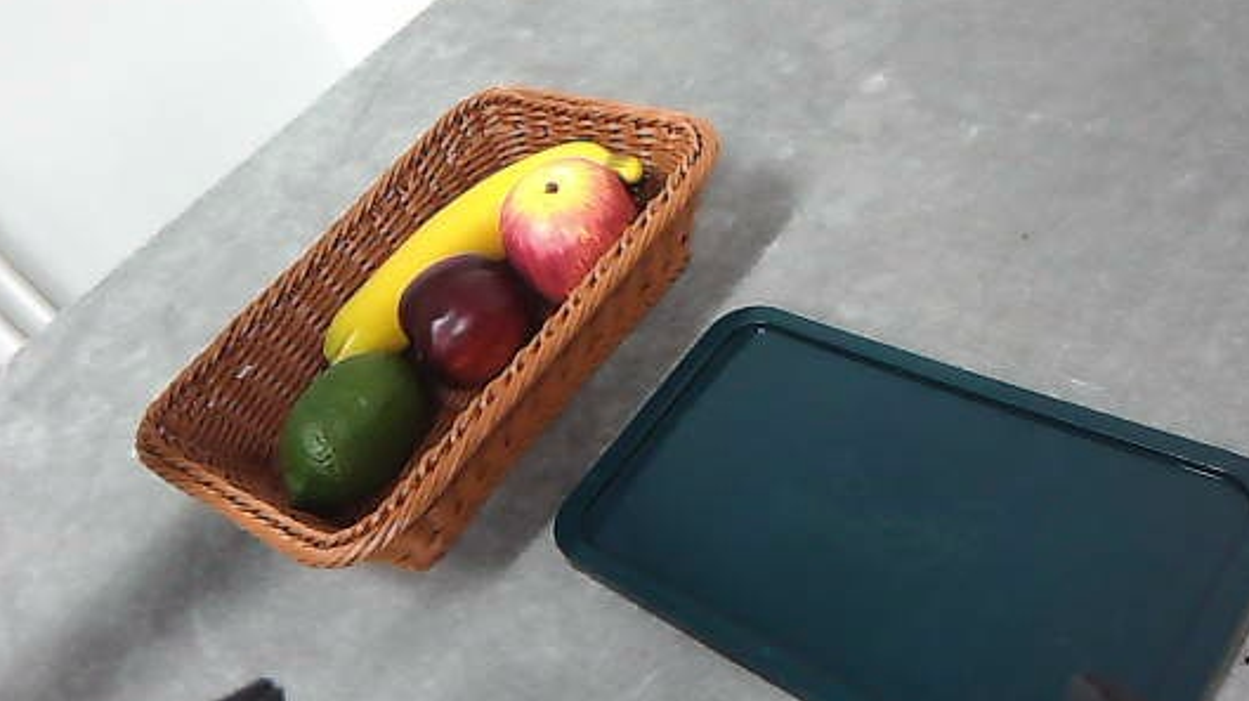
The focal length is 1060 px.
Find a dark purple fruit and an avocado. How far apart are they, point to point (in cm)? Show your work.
Dark purple fruit: at (461, 315), depth ≈ 51.2 cm
Avocado: at (352, 430), depth ≈ 49.2 cm
Gap in the image plane ≈ 7.3 cm
Depth gap = 51.2 - 49.2 = 2.0 cm
Total distance = sqrt(gap in the image plane^2 + depth gap^2) = sqrt(7.3^2 + 2.0^2) = 7.6 cm
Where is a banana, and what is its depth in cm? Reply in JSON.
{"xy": [433, 256], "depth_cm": 56.2}
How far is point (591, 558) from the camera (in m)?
0.469
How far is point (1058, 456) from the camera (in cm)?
43.3
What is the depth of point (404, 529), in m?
0.444
